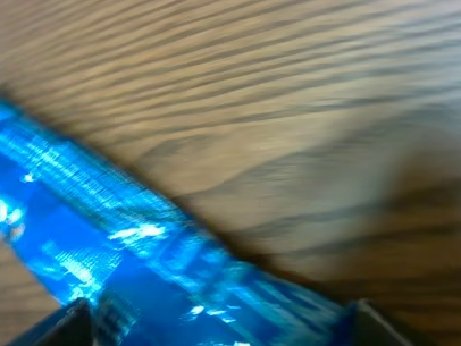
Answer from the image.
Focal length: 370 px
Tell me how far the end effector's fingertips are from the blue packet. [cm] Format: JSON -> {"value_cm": 0.5}
